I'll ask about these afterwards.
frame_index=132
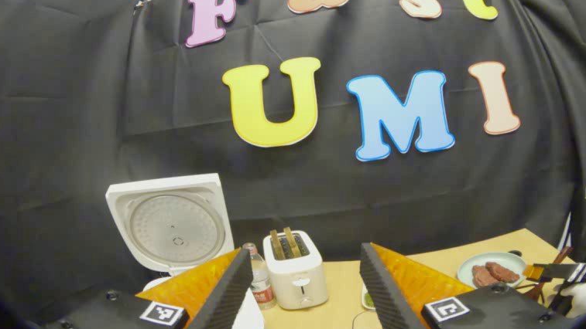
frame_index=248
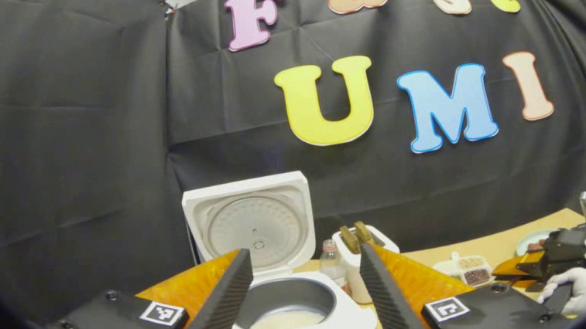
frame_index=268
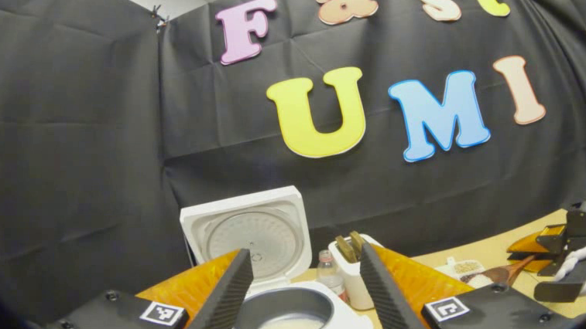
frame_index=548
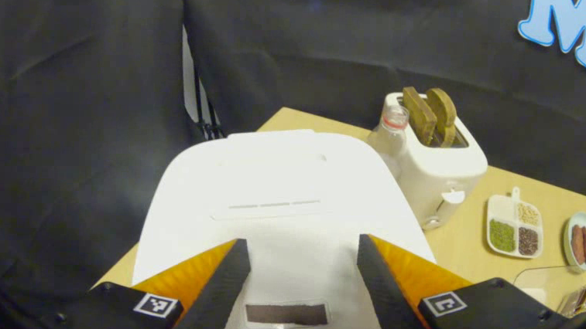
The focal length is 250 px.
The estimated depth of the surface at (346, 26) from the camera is forty centimetres.
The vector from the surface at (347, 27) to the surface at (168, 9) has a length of forty-eight centimetres.
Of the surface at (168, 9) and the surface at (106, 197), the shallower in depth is the surface at (168, 9).
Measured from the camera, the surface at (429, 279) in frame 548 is nine centimetres away.
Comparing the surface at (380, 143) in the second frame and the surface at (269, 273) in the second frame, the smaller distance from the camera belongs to the surface at (269, 273) in the second frame.
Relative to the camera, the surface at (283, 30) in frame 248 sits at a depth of ninety centimetres.
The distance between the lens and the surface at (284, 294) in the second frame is fifty-two centimetres.
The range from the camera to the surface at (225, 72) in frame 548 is fifty-seven centimetres.
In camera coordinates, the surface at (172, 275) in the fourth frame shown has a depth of ten centimetres.
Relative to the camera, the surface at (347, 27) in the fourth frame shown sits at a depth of forty centimetres.
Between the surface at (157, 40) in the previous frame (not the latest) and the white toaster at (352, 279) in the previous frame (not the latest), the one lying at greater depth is the surface at (157, 40) in the previous frame (not the latest).
